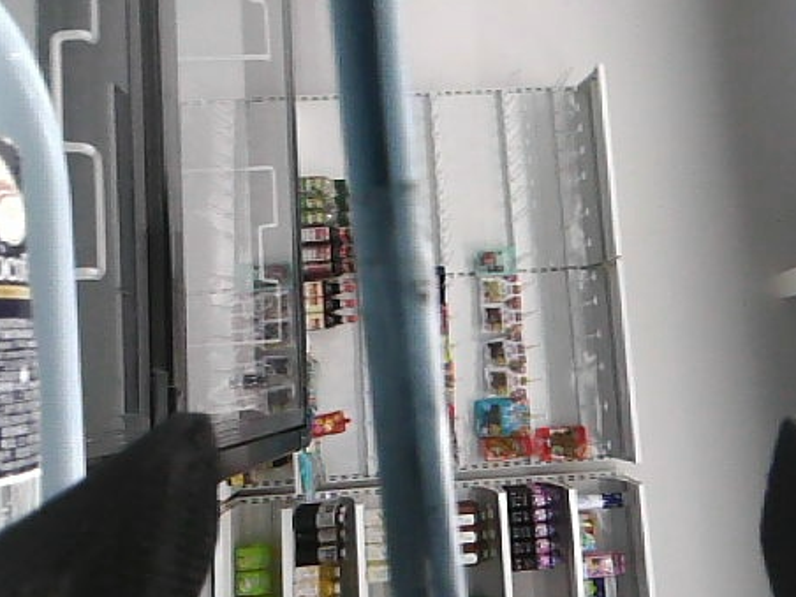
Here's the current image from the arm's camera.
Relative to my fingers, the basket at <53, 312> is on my left.
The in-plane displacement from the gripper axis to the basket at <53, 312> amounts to 0.120 m to the left and 0.029 m down.
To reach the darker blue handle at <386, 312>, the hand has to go left.
